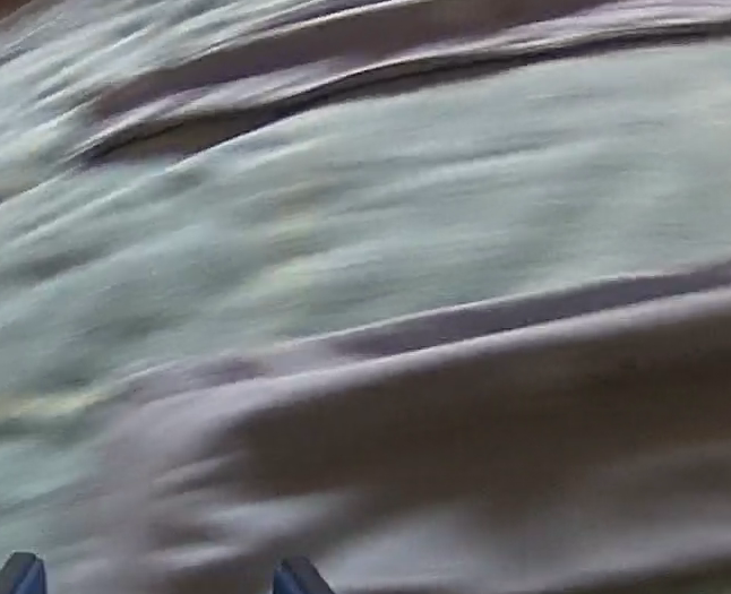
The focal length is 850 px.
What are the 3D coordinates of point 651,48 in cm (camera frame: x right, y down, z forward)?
(12.5, -10.5, 33.5)

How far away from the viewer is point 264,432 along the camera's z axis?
23.5 cm

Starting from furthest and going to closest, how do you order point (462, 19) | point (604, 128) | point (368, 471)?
point (462, 19), point (604, 128), point (368, 471)

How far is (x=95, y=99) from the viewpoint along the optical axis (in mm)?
420

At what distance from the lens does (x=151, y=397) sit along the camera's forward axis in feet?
0.852

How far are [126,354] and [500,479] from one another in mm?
139

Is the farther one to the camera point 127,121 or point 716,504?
point 127,121

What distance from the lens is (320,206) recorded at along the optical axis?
0.310m

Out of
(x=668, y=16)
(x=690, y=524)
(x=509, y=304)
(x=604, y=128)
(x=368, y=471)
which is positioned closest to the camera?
(x=690, y=524)

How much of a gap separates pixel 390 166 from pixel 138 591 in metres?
0.181

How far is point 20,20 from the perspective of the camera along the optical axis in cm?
62.8

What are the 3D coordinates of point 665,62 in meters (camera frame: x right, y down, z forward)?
(0.127, -0.096, 0.325)

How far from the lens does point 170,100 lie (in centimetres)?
40.2

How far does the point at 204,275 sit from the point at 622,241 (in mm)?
145

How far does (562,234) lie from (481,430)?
81 mm

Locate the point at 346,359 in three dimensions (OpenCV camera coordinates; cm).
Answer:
(-0.5, 1.8, 25.0)

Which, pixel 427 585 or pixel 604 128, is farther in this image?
pixel 604 128

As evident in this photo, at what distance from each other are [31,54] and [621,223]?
45.4 cm

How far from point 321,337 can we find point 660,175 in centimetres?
12.8

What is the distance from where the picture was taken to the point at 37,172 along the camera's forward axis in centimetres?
39.6

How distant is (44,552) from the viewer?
0.730ft

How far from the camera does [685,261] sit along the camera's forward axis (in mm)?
244

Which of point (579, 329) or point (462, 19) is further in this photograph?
point (462, 19)
